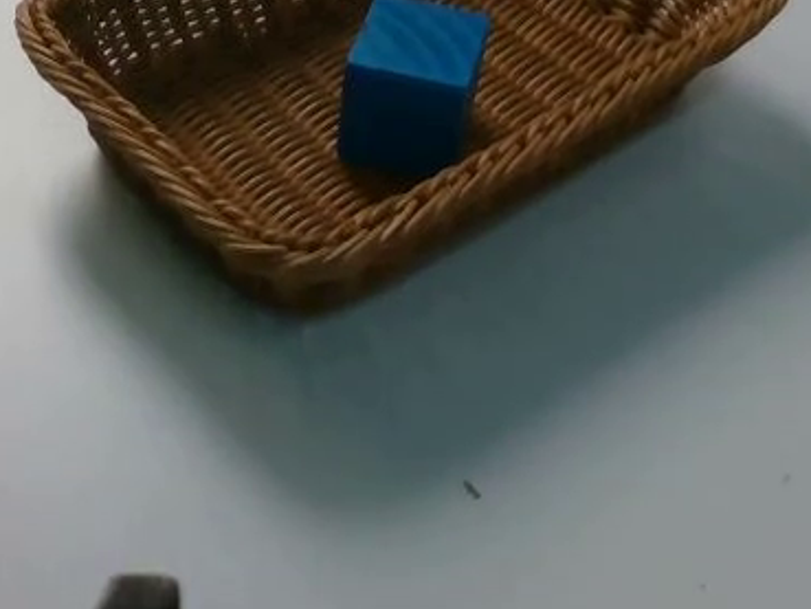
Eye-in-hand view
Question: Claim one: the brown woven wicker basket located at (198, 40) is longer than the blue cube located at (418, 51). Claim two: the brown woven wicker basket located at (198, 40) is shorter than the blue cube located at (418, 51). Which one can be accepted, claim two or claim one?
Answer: Claim one.

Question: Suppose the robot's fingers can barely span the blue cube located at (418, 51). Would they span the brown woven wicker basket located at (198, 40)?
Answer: No.

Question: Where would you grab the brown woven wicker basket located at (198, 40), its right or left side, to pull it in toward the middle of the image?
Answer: Right.

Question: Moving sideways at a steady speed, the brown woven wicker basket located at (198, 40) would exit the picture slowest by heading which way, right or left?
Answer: Right.

